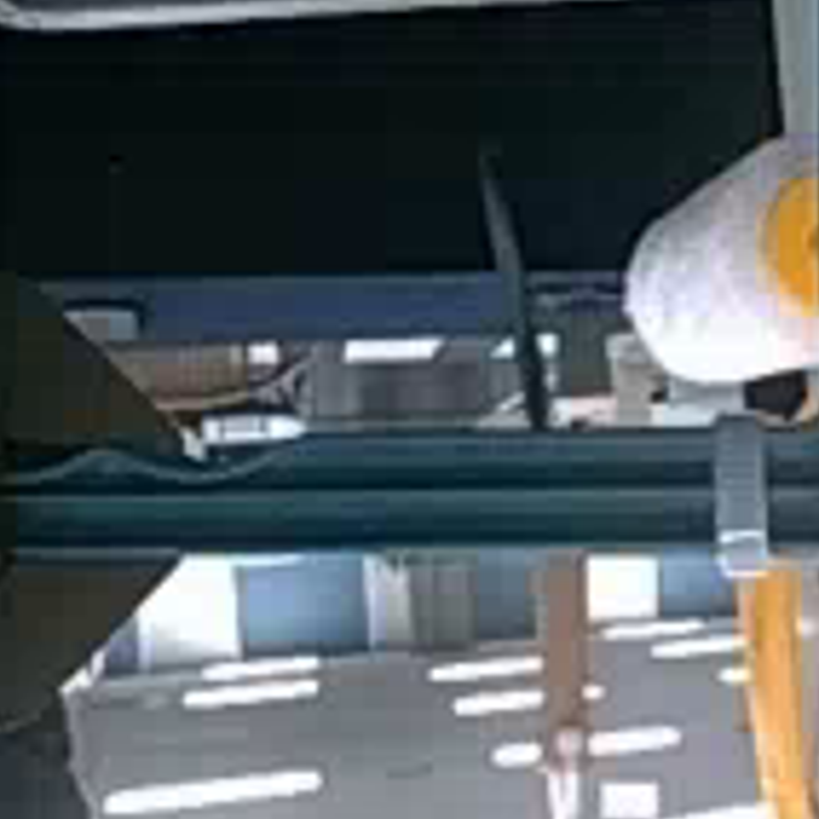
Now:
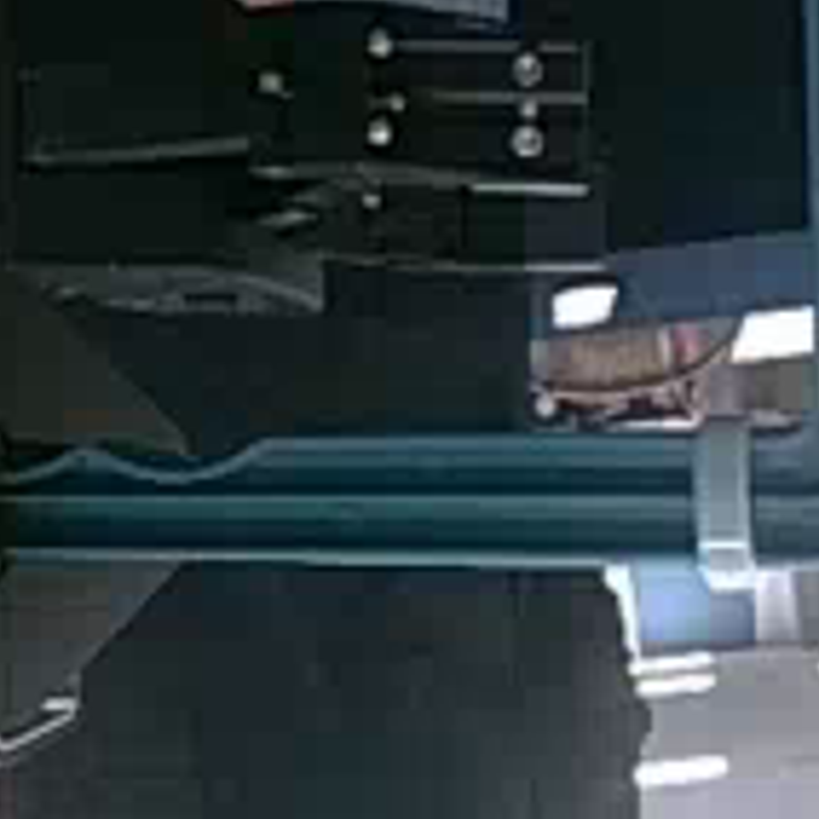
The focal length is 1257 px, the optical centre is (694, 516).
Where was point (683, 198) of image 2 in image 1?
[223, 222]
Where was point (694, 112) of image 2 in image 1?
[242, 132]
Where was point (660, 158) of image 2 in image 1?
[200, 176]
